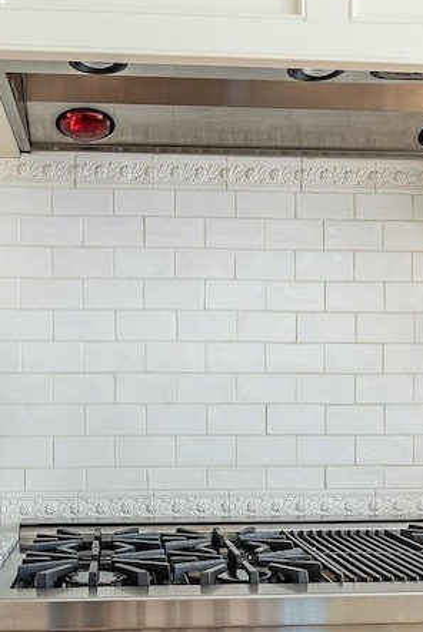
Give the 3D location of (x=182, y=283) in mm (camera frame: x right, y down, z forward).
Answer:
(-72, -79, 2666)

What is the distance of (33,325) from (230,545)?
0.77 m

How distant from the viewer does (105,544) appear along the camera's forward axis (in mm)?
2260

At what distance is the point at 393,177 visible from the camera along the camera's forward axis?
8.90 ft

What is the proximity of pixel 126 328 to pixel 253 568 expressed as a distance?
88cm

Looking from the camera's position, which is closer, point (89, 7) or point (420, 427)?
point (89, 7)

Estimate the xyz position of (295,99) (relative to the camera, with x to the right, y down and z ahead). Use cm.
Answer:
(19, -48, 239)

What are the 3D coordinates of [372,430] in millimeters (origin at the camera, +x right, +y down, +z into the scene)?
(415, 294, 2649)

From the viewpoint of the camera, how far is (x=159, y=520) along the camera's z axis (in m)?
2.58

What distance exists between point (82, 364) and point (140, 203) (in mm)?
429

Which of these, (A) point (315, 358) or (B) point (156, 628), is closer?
(B) point (156, 628)

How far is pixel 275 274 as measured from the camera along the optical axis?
268 cm

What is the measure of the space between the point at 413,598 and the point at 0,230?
143 cm

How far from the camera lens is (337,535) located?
241cm

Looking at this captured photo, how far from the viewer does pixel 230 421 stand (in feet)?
8.65

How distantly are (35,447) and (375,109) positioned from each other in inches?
45.6

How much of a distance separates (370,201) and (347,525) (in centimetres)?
83

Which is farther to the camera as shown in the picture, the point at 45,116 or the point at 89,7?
the point at 45,116

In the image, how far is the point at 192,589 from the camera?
6.00 feet

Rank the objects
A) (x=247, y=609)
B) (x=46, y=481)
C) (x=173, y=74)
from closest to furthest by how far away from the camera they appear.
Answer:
(x=247, y=609) → (x=173, y=74) → (x=46, y=481)

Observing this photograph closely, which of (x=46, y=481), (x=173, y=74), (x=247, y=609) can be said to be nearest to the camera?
(x=247, y=609)

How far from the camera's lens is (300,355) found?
2663 mm

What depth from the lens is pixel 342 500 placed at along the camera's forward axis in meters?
2.62
